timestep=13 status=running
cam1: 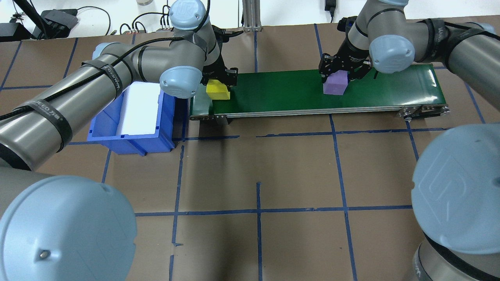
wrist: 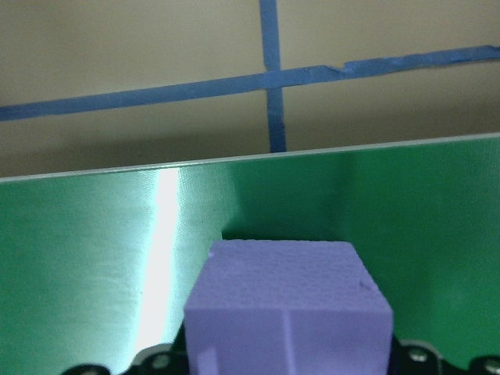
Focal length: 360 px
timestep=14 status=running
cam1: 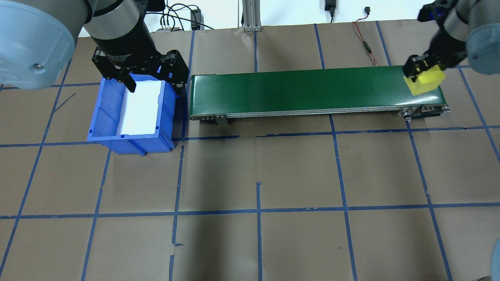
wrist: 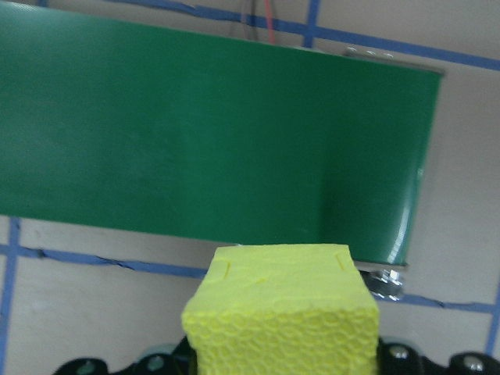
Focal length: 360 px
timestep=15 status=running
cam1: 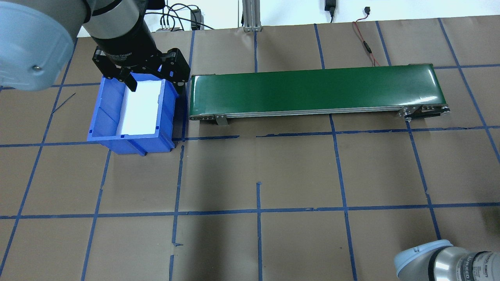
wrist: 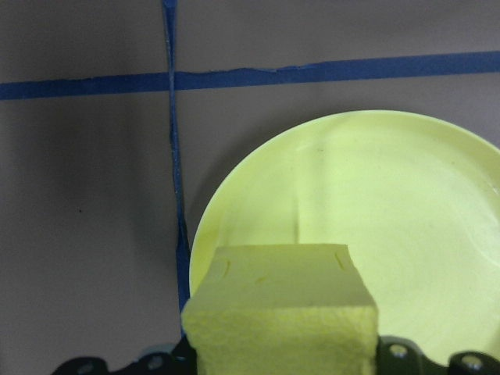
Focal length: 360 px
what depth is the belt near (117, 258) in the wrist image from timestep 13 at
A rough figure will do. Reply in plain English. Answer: The camera is 0.18 meters from the belt near (117, 258) in the wrist image from timestep 13.
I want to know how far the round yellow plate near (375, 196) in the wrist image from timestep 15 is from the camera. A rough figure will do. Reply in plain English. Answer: Approximately 0.20 meters.
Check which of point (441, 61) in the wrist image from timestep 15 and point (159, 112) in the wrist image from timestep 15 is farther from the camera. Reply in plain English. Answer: Point (159, 112) in the wrist image from timestep 15 is farther.
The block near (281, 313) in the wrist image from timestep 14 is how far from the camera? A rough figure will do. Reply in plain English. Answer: I'd estimate 0.12 meters.
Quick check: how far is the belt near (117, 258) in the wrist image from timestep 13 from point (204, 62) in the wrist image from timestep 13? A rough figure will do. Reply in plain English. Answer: roughly 0.13 meters
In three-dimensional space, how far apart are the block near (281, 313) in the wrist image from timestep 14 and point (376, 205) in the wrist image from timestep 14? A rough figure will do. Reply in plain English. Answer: That's roughly 0.18 meters.
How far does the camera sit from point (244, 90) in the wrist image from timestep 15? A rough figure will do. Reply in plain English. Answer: Its depth is about 0.20 meters.
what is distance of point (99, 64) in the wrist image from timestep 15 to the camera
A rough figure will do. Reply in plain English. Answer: It's roughly 0.21 meters from the lens.
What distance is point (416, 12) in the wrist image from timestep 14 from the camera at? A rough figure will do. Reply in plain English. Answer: Roughly 0.34 meters.
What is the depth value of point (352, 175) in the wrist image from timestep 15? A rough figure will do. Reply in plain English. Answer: Around 0.20 meters.
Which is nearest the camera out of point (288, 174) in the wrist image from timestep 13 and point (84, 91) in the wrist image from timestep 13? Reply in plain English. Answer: It's point (288, 174) in the wrist image from timestep 13.
